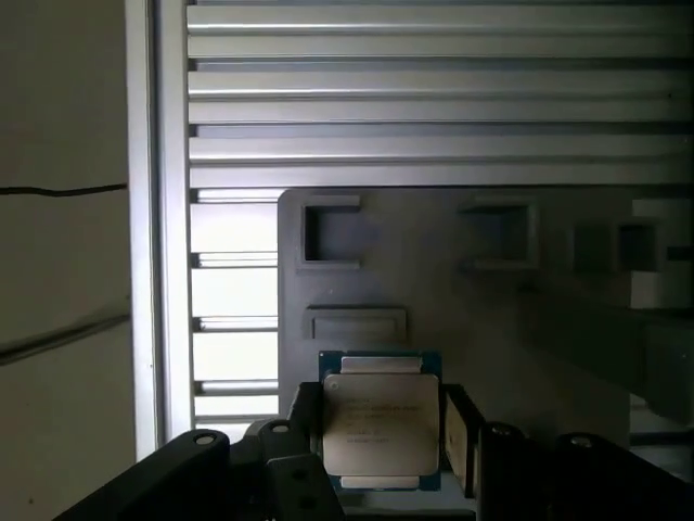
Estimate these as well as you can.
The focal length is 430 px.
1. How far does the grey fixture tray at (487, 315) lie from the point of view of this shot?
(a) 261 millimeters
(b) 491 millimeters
a
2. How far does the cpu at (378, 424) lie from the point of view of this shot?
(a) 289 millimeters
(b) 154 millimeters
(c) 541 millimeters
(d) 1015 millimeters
b
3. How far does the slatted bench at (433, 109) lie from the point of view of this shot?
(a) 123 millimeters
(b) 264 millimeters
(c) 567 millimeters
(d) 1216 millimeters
b
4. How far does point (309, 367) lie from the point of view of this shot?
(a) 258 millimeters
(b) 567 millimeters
a
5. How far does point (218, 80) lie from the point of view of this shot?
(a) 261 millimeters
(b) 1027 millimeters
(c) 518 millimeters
a
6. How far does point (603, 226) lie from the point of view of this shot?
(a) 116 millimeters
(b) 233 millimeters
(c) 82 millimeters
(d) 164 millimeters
b
